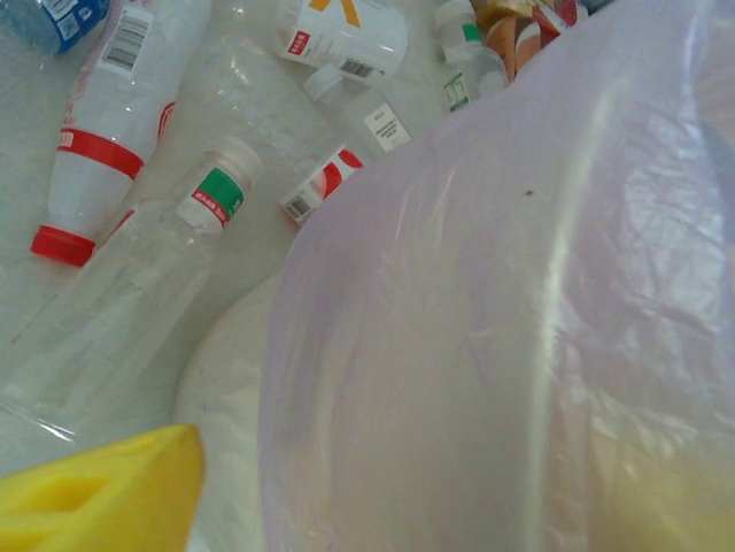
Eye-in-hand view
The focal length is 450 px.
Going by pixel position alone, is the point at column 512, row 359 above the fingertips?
Yes.
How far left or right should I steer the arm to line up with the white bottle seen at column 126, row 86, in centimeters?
14.1cm to the left, approximately.
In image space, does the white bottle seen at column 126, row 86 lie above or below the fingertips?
In the 2D image, the white bottle seen at column 126, row 86 is above the fingertips.
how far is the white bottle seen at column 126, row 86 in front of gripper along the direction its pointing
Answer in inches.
8.8in.
